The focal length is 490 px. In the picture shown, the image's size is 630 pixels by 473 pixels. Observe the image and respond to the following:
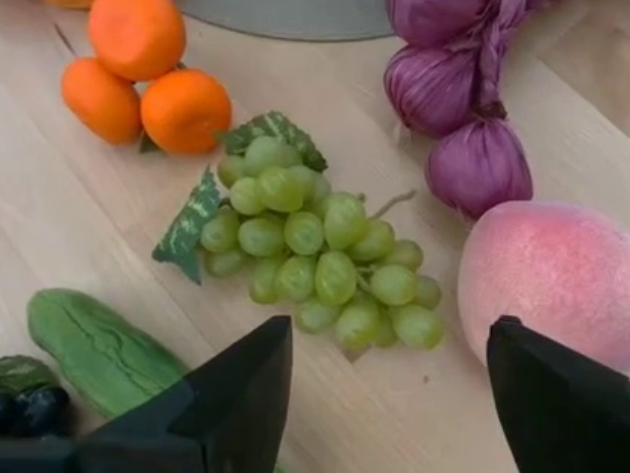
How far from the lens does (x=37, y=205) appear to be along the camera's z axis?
0.899ft

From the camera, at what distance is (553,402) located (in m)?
0.075

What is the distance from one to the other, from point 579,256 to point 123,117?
0.687ft

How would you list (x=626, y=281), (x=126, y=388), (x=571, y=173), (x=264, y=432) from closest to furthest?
(x=264, y=432), (x=626, y=281), (x=126, y=388), (x=571, y=173)

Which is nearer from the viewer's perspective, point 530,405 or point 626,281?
point 530,405

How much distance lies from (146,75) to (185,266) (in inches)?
3.63

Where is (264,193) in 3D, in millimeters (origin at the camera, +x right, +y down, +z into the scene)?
(-20, -18, 205)

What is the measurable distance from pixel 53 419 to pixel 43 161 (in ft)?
0.460

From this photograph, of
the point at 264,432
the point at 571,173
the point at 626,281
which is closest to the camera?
the point at 264,432

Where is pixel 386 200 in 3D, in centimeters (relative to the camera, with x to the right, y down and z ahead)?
(3.8, -1.8, 25.4)

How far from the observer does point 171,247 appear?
22.9 cm

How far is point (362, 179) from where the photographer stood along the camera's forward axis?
0.258 m

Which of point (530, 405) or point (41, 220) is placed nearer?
point (530, 405)

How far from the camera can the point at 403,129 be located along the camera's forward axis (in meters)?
0.258

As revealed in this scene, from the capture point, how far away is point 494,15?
0.724 ft

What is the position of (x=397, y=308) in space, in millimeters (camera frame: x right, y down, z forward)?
(35, 30, 205)

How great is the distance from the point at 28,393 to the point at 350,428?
142 millimetres

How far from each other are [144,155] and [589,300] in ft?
0.748

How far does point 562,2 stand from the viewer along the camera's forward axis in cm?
27.4

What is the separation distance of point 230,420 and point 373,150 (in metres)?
0.214

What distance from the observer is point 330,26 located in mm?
285

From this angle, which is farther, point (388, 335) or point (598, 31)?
point (598, 31)

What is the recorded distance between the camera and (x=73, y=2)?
0.288 meters
